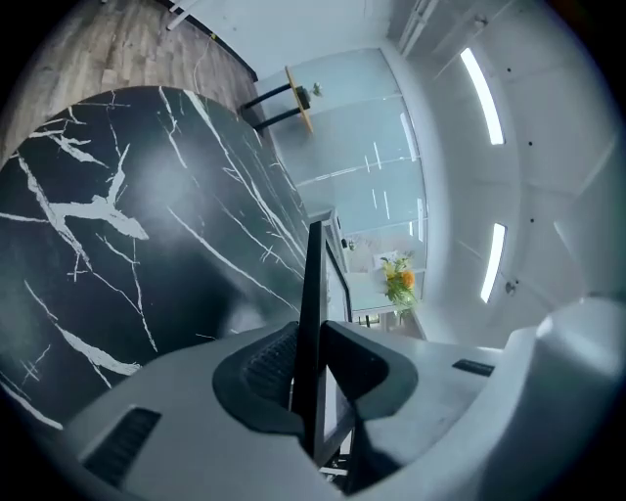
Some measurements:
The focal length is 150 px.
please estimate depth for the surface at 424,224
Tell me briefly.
Roughly 8 ft.
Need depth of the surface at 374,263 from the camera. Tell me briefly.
Close to 10 ft.
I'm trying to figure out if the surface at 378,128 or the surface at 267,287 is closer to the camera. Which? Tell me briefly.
The surface at 267,287 is nearer.
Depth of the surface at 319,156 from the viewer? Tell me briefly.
It's about 8 ft away.
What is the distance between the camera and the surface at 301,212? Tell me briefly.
Around 2 ft.
